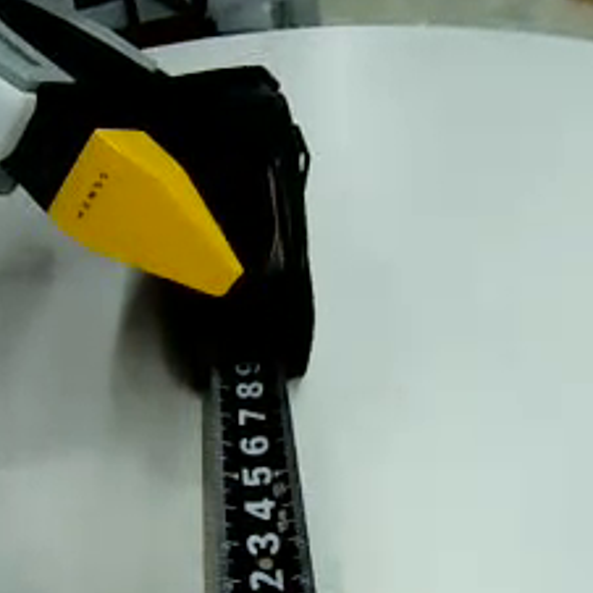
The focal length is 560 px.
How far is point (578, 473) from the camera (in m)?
0.15
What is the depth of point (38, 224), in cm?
27.0
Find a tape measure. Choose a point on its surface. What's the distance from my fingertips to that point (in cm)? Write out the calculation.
Where the fingertips would meet: at (291, 589), depth ≈ 12.5 cm
Tape measure: at (253, 489), depth ≈ 13.7 cm
Ahead = object depth - fingertip depth = 13.7 - 12.5 = 1.2 cm
Right of the fingertips ≈ -1.0 cm
Down from the fingertips ≈ -2.3 cm
Straight-line distance = √(ahead² + right² + down²) = √(1.2² + (-1.0)² + (-2.3)²) = 2.8 cm
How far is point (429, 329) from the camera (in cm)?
19.3
